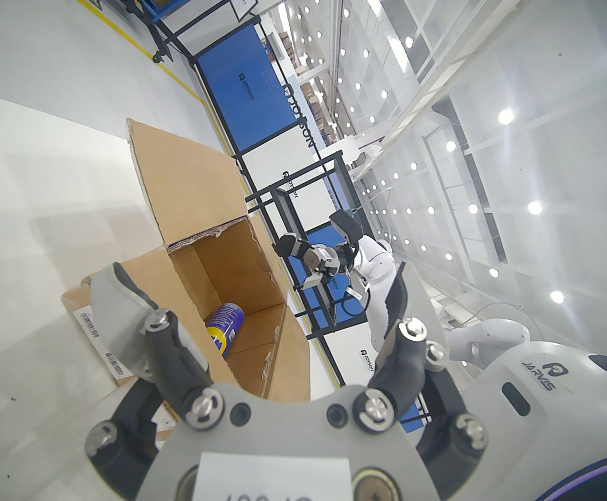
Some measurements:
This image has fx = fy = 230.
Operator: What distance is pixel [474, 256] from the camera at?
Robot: 15.8 ft
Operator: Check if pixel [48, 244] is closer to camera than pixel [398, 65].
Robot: yep
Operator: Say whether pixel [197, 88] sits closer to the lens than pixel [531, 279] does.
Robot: yep
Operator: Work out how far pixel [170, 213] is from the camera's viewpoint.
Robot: 0.8 ft
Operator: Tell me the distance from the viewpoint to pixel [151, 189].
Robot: 0.7 ft
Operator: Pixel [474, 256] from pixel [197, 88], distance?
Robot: 19.9 ft
